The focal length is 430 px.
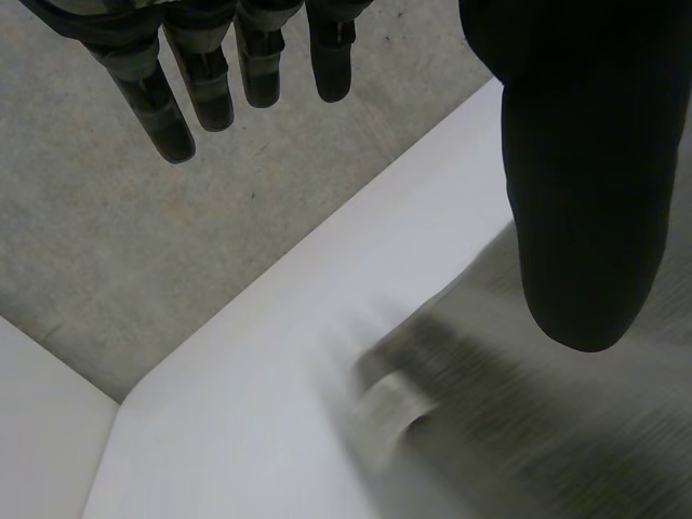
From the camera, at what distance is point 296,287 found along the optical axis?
0.54 m

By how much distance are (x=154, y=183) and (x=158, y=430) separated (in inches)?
12.83

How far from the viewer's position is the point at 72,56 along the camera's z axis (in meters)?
0.53

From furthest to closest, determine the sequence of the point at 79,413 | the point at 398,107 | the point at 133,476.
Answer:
the point at 398,107 > the point at 79,413 > the point at 133,476

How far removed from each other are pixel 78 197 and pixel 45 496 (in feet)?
1.17

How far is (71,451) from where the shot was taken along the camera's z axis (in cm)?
48.4

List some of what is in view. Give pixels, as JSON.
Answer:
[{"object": "towel", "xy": [540, 434]}]

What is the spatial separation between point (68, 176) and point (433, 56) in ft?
1.83

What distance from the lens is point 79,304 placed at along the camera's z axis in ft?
1.95

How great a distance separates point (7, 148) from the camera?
527 mm

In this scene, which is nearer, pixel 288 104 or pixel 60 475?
pixel 60 475

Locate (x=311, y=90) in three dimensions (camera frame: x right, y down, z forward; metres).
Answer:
(-0.052, -0.254, 0.623)

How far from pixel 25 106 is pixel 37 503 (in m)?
0.45

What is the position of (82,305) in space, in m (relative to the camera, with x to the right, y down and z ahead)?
(-0.374, 0.060, 0.597)

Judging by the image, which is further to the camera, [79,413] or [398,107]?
[398,107]

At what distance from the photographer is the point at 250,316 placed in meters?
0.56

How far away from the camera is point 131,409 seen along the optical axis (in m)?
0.57

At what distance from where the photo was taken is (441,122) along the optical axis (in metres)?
0.69
